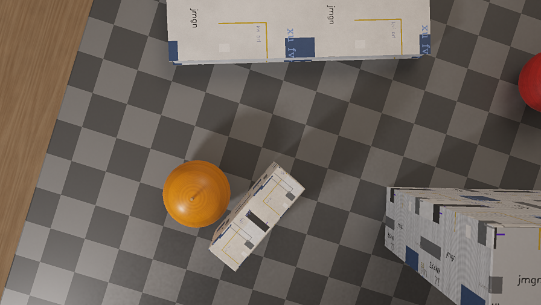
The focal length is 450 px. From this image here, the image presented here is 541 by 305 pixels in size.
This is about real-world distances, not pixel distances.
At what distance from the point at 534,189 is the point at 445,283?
215mm

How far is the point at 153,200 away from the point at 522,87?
0.371 m

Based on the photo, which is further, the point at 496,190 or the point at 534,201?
the point at 496,190

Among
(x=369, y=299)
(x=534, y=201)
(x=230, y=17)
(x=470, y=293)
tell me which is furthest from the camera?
(x=369, y=299)

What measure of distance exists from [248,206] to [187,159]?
10.5cm

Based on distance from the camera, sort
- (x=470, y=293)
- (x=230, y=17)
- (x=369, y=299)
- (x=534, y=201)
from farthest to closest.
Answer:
(x=369, y=299) > (x=230, y=17) > (x=534, y=201) > (x=470, y=293)

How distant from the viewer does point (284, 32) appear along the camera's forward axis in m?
0.419

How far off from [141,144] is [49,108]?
90.5 cm

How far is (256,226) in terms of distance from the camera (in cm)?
36.8

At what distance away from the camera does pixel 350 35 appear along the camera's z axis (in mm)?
422

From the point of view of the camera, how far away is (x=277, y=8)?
16.46 inches

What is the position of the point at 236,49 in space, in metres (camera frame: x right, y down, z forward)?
(-0.032, -0.096, 0.418)

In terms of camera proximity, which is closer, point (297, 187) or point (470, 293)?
point (470, 293)

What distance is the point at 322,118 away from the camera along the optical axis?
0.447 meters

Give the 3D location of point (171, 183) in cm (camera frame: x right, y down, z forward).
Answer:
(-8.7, 2.7, 39.4)

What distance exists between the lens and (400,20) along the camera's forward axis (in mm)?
424

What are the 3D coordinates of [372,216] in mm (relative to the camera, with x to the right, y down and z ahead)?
(102, 64, 452)

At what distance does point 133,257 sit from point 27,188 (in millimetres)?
927

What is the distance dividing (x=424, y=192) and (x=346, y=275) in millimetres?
116

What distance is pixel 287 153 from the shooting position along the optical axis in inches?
17.58

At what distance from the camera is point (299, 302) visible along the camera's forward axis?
452mm

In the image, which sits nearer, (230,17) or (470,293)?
(470,293)

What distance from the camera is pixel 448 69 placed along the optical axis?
451mm
